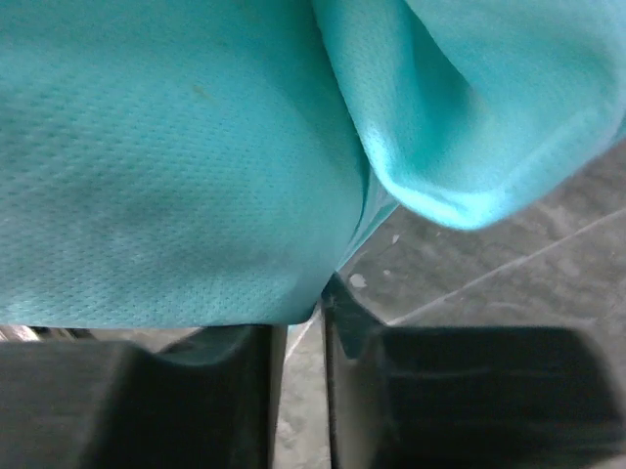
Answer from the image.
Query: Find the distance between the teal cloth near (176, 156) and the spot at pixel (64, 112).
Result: ~0.019 metres
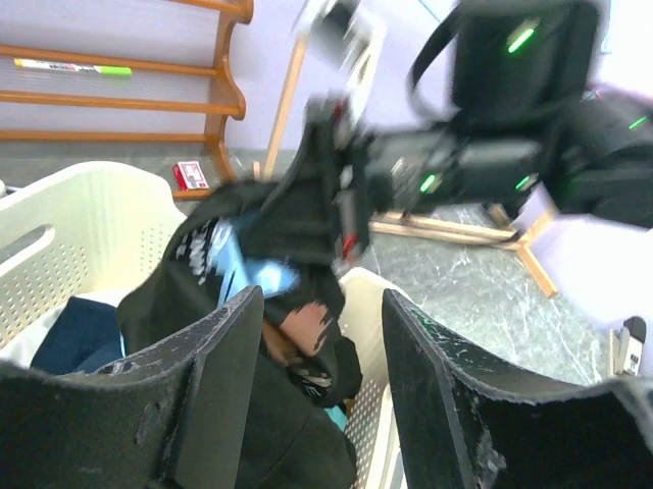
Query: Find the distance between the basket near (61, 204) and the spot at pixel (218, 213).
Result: ~0.208 metres
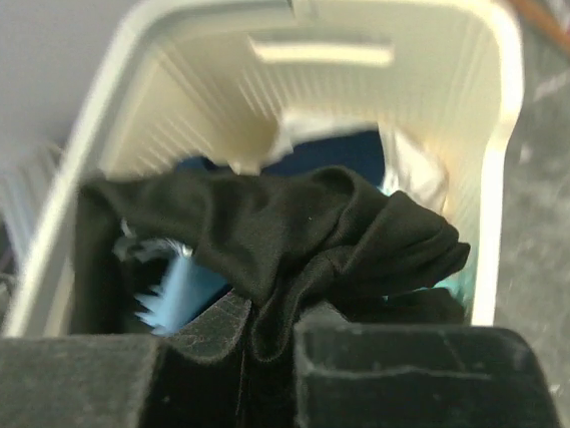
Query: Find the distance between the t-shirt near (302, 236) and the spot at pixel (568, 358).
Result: ~0.335 metres
